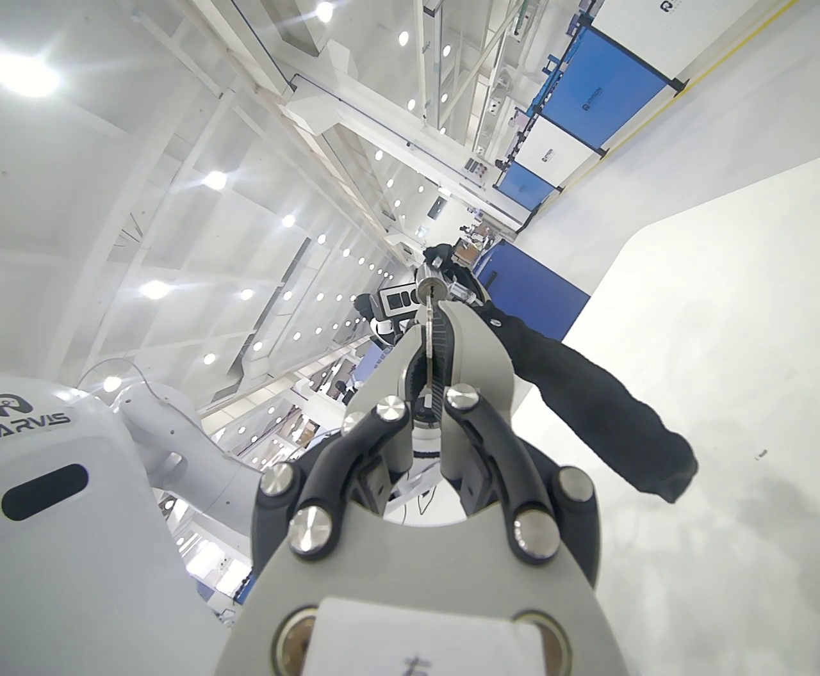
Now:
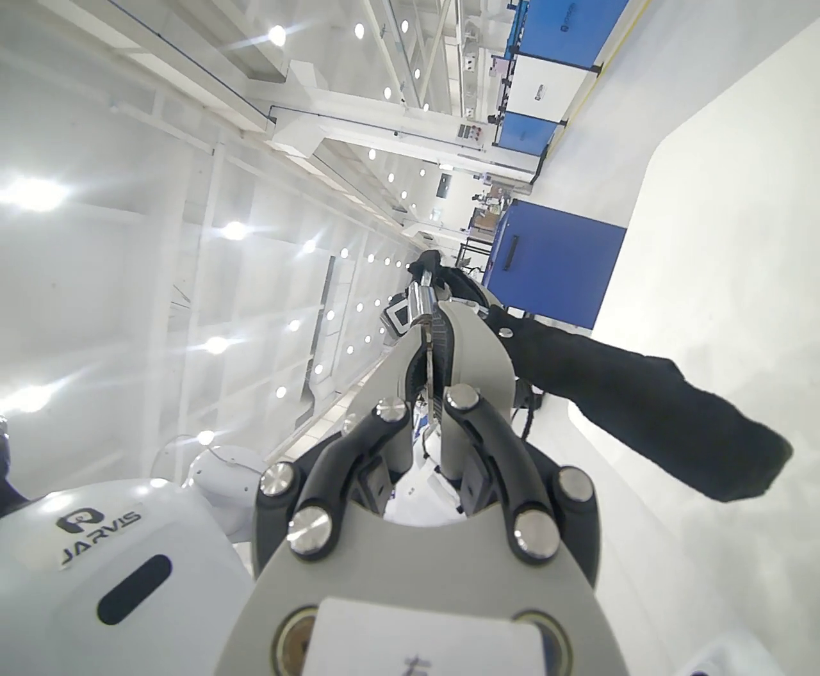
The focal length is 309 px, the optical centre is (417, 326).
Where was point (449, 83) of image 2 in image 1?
[470, 117]
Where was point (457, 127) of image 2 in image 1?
[466, 159]
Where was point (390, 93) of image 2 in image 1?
[414, 106]
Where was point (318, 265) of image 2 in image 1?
[291, 242]
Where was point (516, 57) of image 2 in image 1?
[537, 117]
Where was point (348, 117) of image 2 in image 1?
[367, 112]
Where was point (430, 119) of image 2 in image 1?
[443, 143]
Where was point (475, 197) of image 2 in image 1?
[463, 228]
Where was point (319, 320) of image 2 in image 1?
[274, 297]
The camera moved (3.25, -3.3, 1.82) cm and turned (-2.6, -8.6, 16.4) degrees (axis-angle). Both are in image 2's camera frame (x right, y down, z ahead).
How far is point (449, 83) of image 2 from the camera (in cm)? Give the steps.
Same point in image 1: (470, 117)
Lens distortion: too large to triangulate
Depth by eye ~ 559.2 cm
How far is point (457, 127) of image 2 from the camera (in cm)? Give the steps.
Same point in image 1: (466, 159)
Lens distortion: small
Without the rotation = (466, 159) rotated by (2.6, 8.6, -16.4) degrees = (462, 122)
Parallax in x = 462 - 457 = 5 px, too small to triangulate
Depth by eye ~ 401.7 cm
